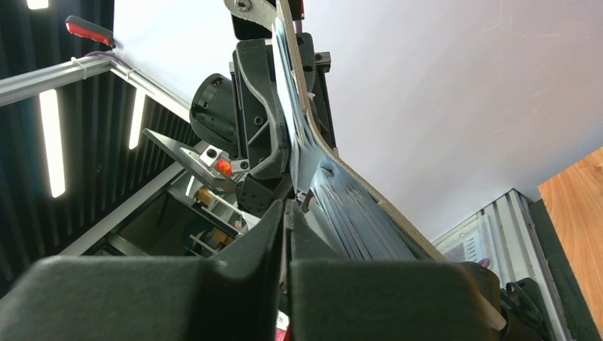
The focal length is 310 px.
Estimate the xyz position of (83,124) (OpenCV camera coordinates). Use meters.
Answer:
(-1.973, -0.404, 2.779)

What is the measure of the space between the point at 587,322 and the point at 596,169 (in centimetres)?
23.4

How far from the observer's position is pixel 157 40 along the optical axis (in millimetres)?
690

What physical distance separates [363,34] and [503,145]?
1.074 ft

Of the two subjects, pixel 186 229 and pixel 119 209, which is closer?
pixel 119 209

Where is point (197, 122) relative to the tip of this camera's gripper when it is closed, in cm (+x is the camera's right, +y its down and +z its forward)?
(-10.1, -6.8, 17.3)

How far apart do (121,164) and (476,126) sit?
389.3 centimetres

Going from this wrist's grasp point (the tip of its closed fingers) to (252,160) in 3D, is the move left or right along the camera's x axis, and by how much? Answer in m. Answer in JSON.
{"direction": "left", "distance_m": 0.026}

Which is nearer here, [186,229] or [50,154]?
[50,154]

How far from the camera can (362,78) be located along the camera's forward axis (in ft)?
1.92

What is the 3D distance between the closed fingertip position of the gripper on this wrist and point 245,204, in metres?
0.23

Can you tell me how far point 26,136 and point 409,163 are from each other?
2.93m

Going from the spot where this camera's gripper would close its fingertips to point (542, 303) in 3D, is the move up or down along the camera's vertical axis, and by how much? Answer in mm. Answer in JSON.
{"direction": "down", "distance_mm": 161}

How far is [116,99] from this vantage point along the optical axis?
298.1 cm

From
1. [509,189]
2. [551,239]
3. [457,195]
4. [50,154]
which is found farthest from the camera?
[50,154]

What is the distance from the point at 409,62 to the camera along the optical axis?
1.768 ft

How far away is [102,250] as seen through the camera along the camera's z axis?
3.75 metres

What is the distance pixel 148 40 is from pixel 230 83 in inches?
20.93

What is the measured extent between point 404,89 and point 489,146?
0.19 metres

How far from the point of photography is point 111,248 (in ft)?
12.41

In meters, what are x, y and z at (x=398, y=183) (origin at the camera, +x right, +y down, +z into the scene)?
(0.223, 0.033, 0.683)

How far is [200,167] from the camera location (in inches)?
27.95

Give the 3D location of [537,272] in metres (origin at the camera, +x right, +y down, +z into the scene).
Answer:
(0.349, 0.152, 0.443)

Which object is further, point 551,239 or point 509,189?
point 509,189

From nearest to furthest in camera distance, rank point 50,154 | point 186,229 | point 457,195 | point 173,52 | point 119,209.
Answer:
point 457,195 → point 173,52 → point 50,154 → point 119,209 → point 186,229

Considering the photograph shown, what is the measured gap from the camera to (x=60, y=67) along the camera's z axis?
25.68 inches

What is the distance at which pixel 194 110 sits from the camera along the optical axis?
0.31m
